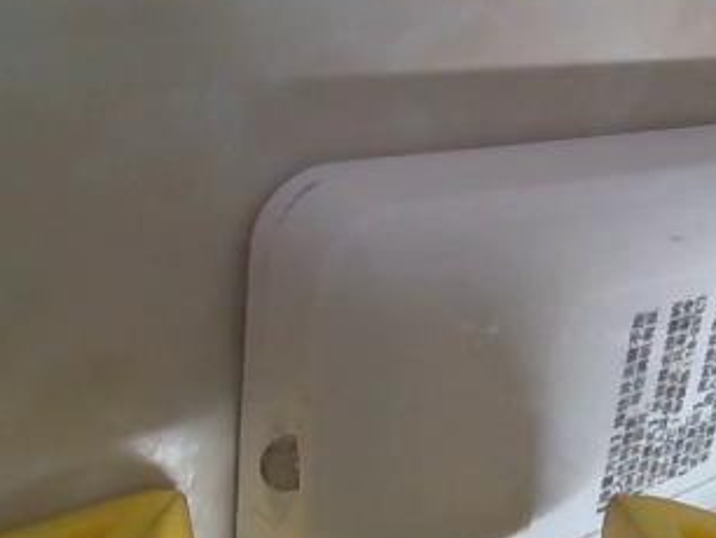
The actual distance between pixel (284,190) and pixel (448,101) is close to 0.021 m.
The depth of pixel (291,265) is 0.082 m.
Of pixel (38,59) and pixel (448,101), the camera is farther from pixel (448,101).
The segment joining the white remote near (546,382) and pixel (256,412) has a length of 0.028 m.
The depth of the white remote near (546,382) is 0.091 m.
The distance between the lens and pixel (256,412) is 0.090 m.
